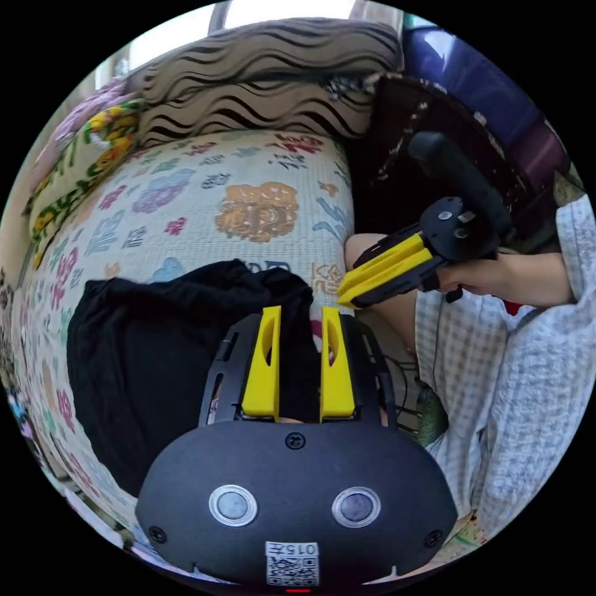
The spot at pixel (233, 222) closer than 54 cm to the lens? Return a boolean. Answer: true
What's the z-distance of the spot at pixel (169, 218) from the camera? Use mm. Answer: approx. 312 mm
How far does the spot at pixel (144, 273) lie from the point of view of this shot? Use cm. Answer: approx. 26.7 cm
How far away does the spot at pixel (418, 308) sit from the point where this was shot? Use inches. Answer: approx. 10.3 in
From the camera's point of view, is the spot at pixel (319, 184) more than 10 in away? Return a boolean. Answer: true
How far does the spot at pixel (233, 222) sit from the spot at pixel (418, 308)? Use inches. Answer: approx. 15.4 in
